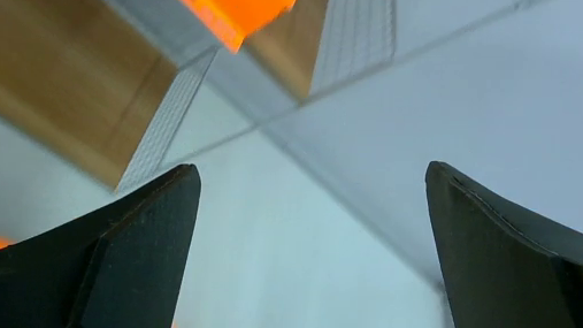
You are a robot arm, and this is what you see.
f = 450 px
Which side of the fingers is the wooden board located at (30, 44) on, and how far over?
Left 26.9 cm
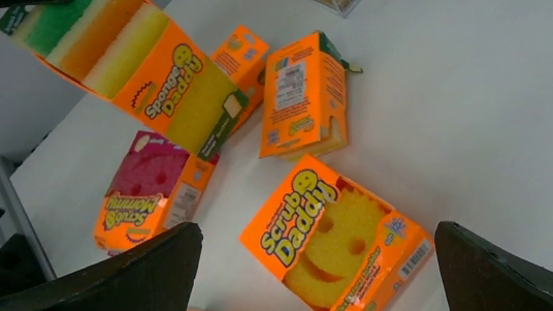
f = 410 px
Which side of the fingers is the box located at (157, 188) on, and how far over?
Left 17.7 cm
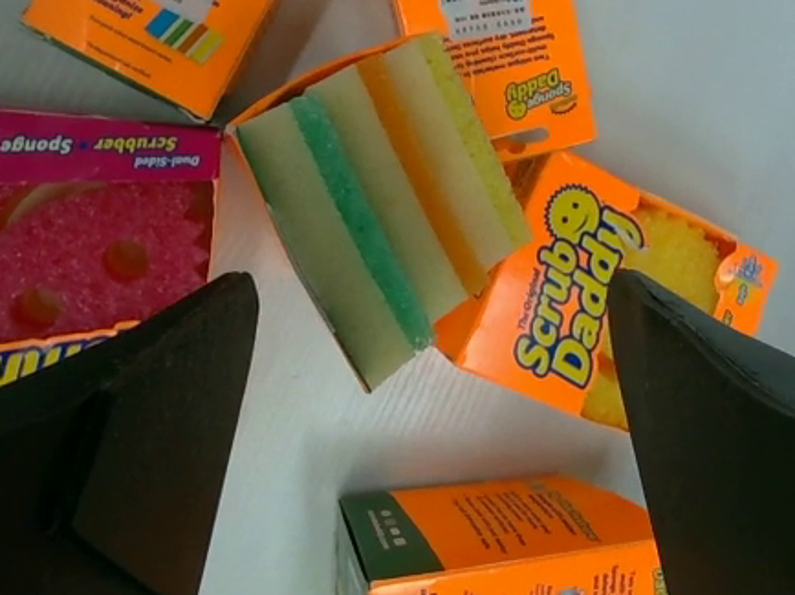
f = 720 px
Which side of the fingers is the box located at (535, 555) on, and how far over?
Right 4.3 cm
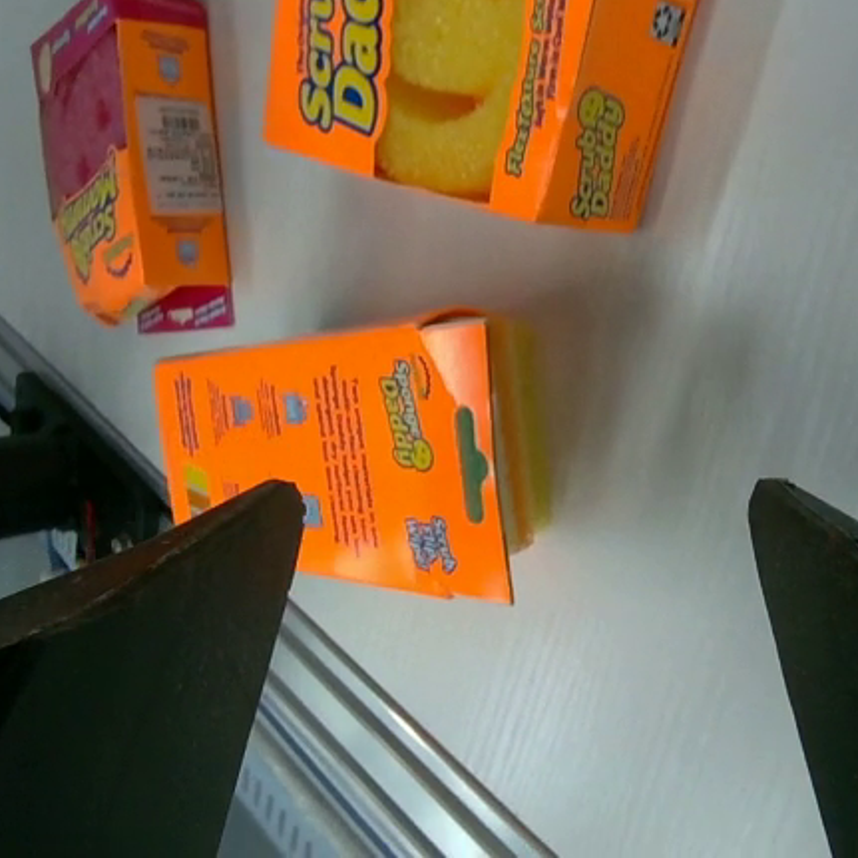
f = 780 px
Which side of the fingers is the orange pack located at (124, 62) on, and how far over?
Left 17.2 cm
